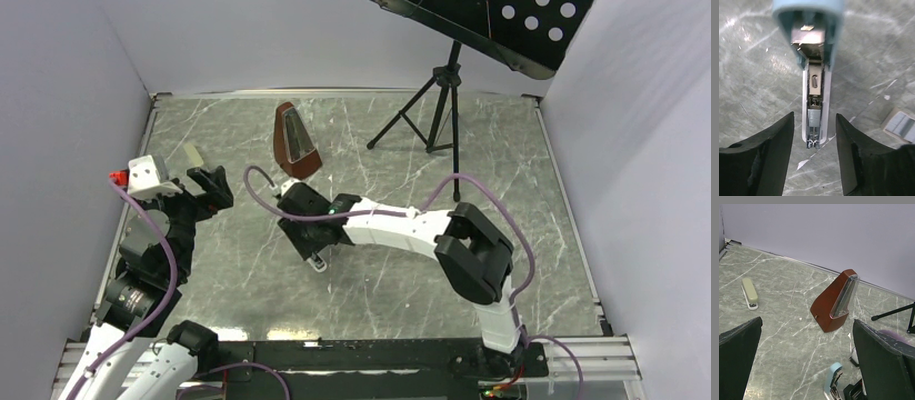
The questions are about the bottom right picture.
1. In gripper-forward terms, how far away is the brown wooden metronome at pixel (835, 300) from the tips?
Looking down the gripper's axis, the fingertips are behind the brown wooden metronome at pixel (835, 300) by 8.4 in.
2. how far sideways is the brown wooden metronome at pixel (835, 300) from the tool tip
The left/right displacement of the brown wooden metronome at pixel (835, 300) relative to the tool tip is 2.6 in right.
